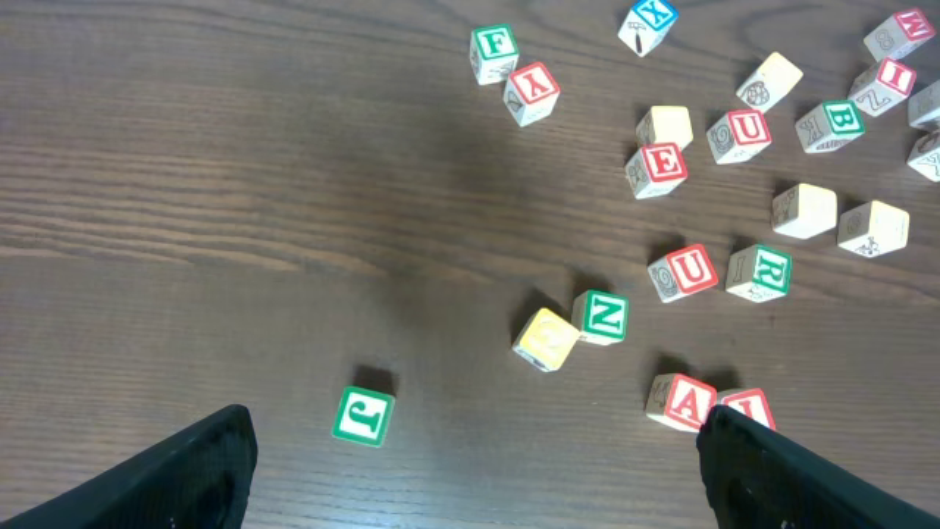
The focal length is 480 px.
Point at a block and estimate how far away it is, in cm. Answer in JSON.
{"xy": [876, 222], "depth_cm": 35.5}
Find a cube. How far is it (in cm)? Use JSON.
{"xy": [683, 274], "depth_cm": 32.9}
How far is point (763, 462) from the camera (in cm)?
7.3
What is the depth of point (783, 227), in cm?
36.9
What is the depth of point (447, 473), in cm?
30.9
